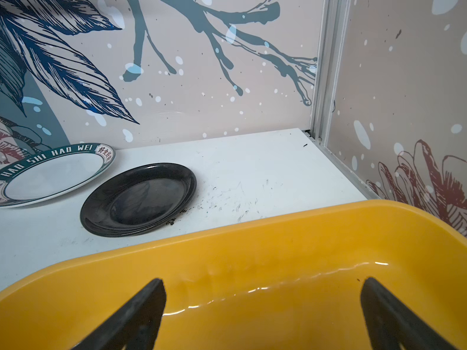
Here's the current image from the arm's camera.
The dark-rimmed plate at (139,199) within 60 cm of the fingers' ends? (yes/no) Yes.
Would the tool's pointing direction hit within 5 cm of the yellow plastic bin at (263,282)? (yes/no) No.
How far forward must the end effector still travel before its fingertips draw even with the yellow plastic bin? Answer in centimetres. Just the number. 6.7
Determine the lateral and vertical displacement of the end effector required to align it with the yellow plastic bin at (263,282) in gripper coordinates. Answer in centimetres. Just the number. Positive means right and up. (0.2, -8.8)
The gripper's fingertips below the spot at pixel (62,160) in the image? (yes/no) Yes.
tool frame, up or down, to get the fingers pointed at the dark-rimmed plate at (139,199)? down
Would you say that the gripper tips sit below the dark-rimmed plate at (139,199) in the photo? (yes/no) Yes.
